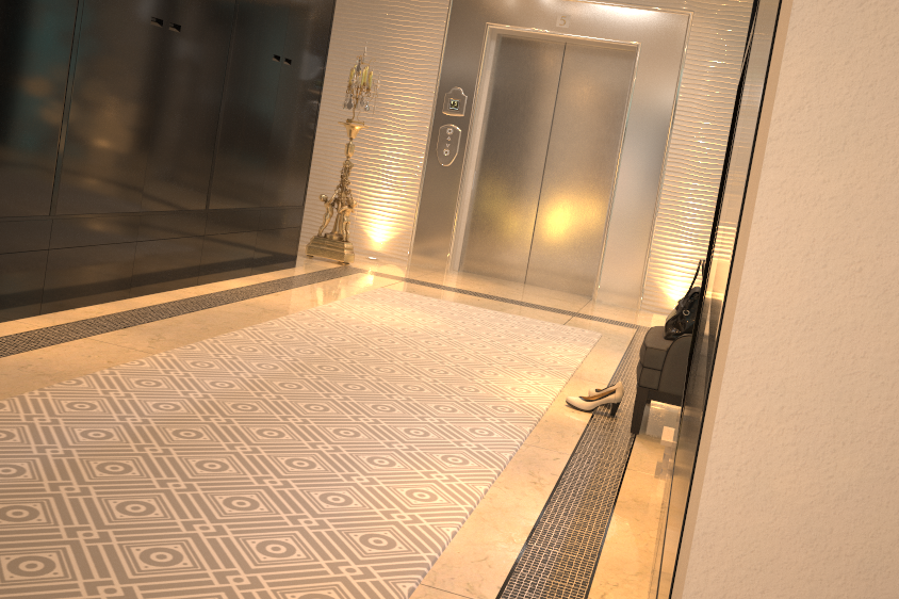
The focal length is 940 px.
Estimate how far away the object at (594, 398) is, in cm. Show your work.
Opposite edges: (566, 403), (623, 388)
Physical span: about 24.8 cm
Apparent span = sqrt((623 - 566)^2 + (403 - 388)^2) = 59 px
Distance from the camera = focal length * physical span / apparent span = 940 * 24.8 / 59 = 395.1 cm
